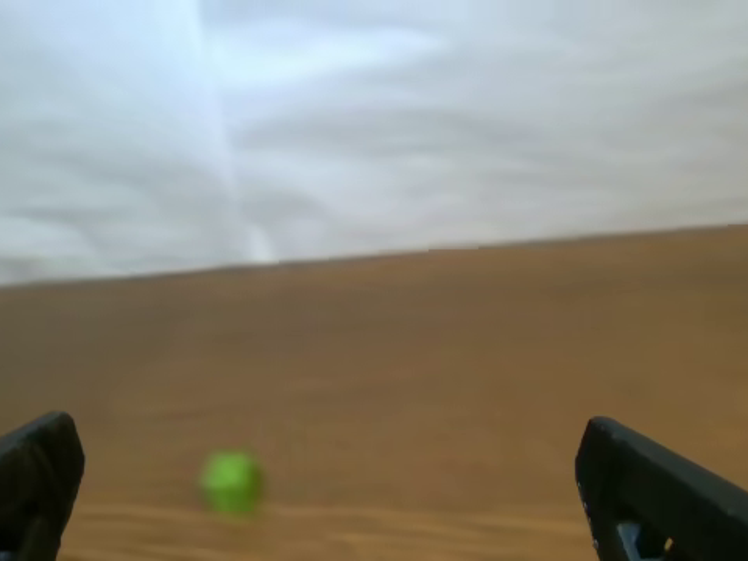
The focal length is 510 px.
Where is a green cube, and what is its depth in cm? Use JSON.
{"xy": [229, 480], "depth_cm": 32.4}
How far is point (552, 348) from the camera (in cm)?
41.1
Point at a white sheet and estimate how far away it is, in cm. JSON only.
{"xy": [130, 137], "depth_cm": 59.7}
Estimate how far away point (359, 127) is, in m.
0.569
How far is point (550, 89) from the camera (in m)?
0.536
